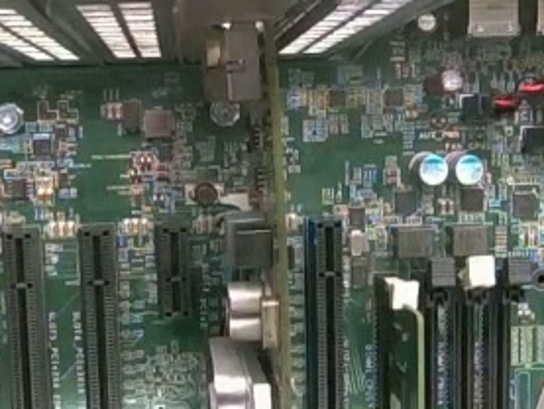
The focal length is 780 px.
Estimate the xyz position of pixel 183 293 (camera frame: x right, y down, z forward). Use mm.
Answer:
(-24, 24, 205)

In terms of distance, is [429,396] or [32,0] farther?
[429,396]

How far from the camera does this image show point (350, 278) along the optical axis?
0.216 metres

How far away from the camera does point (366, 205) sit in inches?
8.48

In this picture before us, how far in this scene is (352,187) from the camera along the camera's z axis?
0.704ft

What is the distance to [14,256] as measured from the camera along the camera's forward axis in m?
0.200

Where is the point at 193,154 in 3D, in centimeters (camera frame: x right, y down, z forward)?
(-2.1, -1.4, 20.9)

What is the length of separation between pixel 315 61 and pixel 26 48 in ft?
0.267

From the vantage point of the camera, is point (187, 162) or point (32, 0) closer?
point (32, 0)

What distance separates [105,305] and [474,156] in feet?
0.349

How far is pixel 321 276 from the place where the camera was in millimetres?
211

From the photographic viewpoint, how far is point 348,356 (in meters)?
0.218

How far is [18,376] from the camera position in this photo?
0.679 ft

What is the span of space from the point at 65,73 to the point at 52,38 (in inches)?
2.29

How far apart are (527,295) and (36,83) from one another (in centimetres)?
14.8

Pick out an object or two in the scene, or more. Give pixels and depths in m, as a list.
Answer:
- motherboard [128, 205]: 0.208 m

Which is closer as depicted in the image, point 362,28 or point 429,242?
point 362,28

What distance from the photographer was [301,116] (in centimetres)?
21.1
